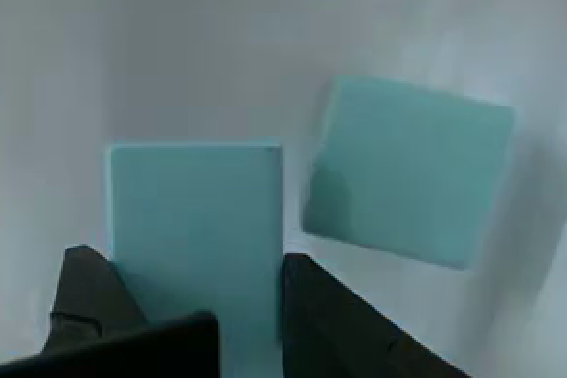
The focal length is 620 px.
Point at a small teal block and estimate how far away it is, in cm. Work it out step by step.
Location: (412, 158)
Edge pixels: (321, 148), (496, 191)
Apparent size = √((496 − 321)² + (191 − 148)²) = 180 px
True size ≈ 3.8 cm
Depth = focal length × true size / apparent size = 620 × 3.8 / 180 = 13.1 cm
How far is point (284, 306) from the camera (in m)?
0.099
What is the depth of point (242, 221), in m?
0.100
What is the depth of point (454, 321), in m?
0.140
